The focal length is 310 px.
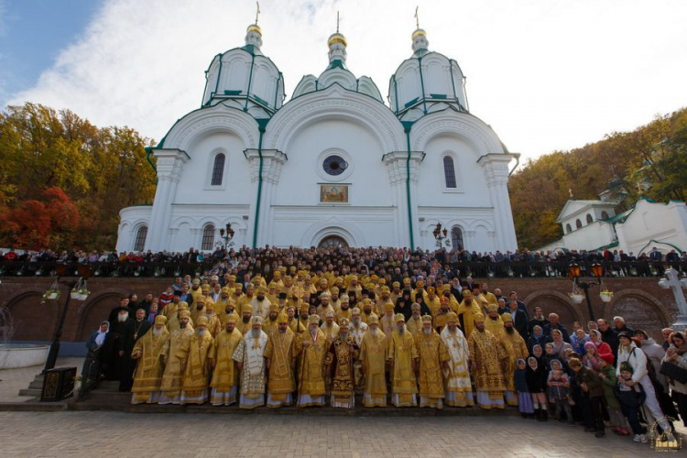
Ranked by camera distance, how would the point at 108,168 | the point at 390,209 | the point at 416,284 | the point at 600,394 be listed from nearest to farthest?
the point at 600,394 < the point at 416,284 < the point at 390,209 < the point at 108,168

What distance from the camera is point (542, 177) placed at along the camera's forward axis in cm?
3691

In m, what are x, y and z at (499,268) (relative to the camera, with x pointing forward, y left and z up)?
(12.30, -6.20, -1.58)

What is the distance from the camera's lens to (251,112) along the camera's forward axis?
70.9 feet

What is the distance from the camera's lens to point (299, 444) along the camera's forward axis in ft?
13.1

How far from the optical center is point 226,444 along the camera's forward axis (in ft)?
13.1

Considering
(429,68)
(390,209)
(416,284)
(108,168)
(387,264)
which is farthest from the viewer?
(108,168)

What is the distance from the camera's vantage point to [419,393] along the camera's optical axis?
17.3 feet

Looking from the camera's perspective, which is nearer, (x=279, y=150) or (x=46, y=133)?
(x=279, y=150)

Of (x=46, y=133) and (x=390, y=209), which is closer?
(x=390, y=209)

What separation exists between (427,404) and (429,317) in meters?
1.44

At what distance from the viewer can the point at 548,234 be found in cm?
3338

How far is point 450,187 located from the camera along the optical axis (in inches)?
725

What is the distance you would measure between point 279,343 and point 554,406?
487cm

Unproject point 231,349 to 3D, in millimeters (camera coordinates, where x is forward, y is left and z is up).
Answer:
(5410, 1960, -2104)

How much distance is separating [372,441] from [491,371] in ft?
8.34

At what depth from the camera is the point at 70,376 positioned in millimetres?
5898

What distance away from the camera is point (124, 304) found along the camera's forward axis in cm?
666

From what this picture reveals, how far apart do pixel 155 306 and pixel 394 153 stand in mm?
14392

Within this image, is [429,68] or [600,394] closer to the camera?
[600,394]

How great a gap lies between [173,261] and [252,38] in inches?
822

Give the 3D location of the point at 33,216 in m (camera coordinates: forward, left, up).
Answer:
(20.72, 20.74, 0.83)

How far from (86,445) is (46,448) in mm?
450
